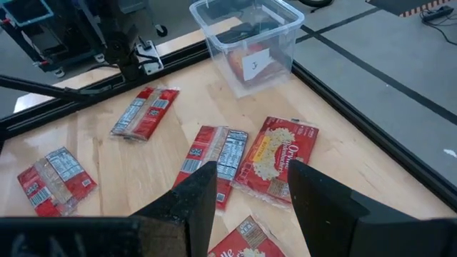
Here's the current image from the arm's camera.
(1) What is the forward (approach-axis) distance from the jaw tips to the red popcorn bag located at column 284, row 141 (cm)?
Solution: 29.7 cm
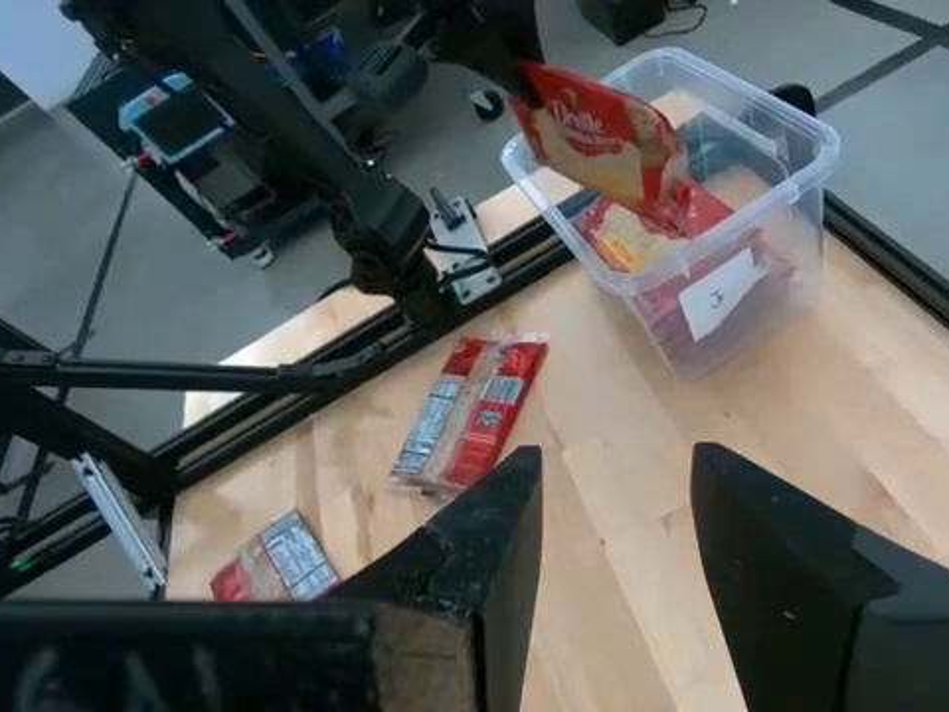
(2) What is the forward (approach-axis) distance from the jaw tips to the small white label located at column 714, row 295 (cm)?
Solution: 35.0 cm
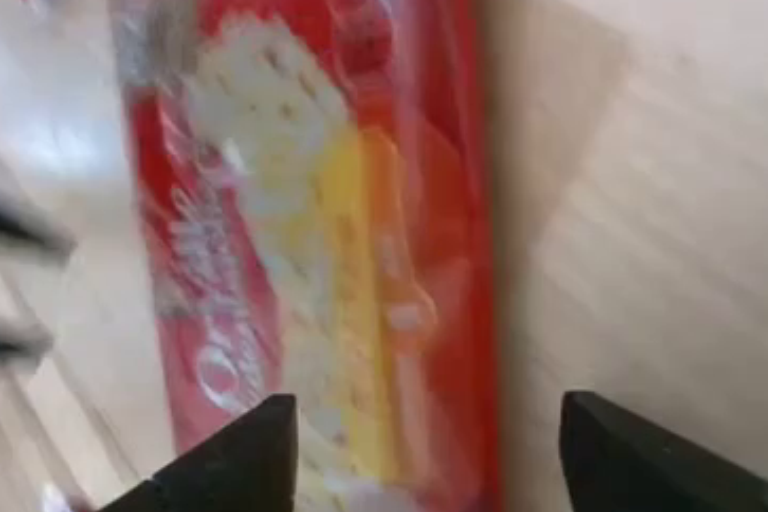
(3) What is the forward (approach-axis) distance from the jaw tips to the popcorn bag located at column 295, row 37 (cm)?
Solution: 3.5 cm
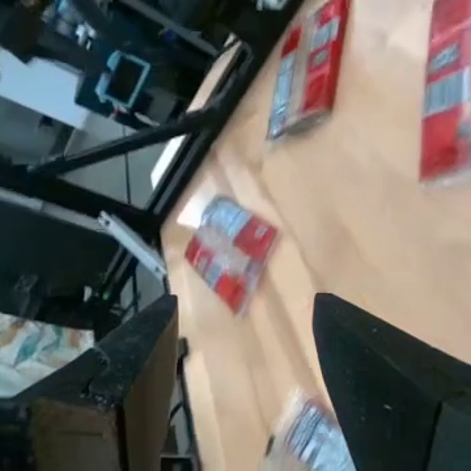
(4) What is the forward (approach-axis) distance from the jaw tips to the barcode located at column 446, row 92 (cm)?
Solution: 22.7 cm
